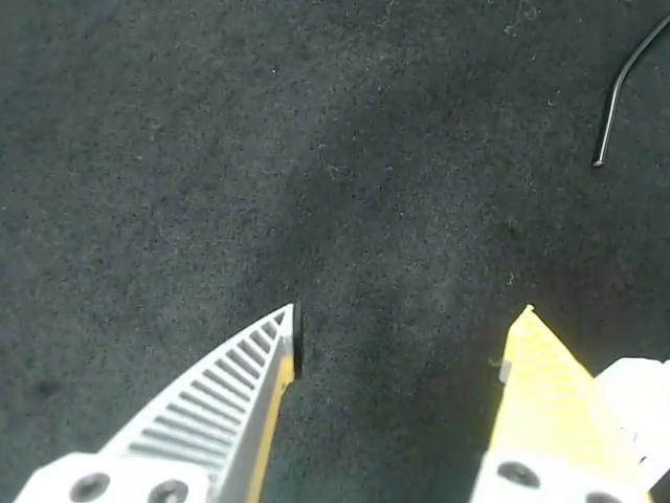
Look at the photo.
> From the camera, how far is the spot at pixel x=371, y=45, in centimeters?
Close to 18.9 centimeters.
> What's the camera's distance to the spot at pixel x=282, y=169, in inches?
Maybe 7.1 inches.
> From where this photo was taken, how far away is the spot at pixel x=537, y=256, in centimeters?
Roughly 18.1 centimeters from the viewpoint.
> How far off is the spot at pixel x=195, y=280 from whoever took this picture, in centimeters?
Estimated at 17.3 centimeters.
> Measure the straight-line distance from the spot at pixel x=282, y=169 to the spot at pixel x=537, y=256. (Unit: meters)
About 0.102 meters.
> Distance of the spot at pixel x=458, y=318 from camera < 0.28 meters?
yes
